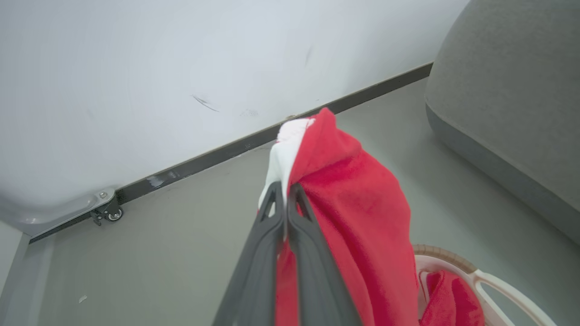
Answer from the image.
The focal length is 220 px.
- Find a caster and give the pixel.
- (x=113, y=215)
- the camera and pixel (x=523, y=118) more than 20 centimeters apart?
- yes
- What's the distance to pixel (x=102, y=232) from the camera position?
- In this image, the depth of pixel (x=102, y=232) is roughly 52.2 centimeters.
